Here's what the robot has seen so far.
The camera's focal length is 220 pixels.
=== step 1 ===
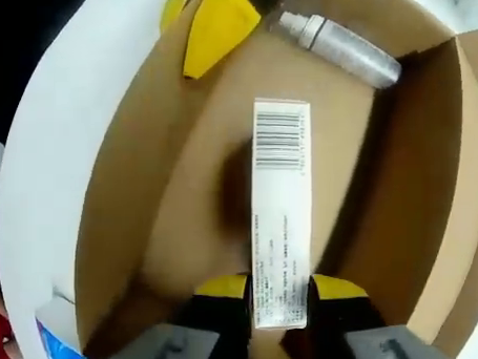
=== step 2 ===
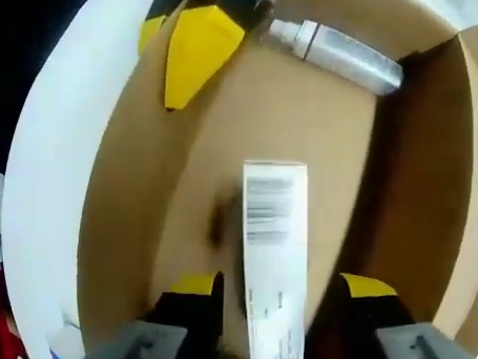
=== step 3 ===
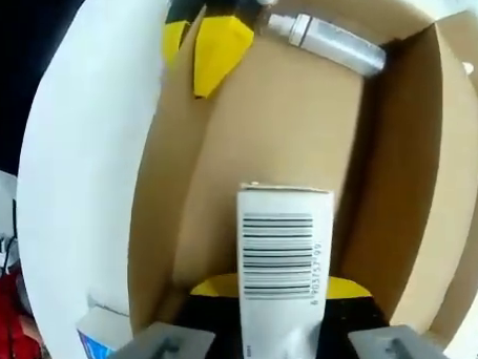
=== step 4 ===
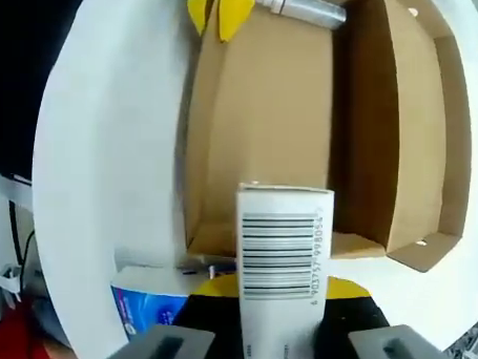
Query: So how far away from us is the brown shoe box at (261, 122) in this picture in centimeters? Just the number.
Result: 22
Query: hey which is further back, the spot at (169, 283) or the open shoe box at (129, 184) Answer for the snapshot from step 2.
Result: spot at (169, 283)
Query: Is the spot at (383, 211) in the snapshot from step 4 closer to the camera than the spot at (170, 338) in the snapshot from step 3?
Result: nope
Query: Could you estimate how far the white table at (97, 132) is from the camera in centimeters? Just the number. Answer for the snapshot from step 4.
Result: 21
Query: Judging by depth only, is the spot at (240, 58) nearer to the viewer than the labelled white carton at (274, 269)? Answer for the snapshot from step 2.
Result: nope
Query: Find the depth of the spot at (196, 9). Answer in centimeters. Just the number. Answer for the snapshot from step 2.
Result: 7
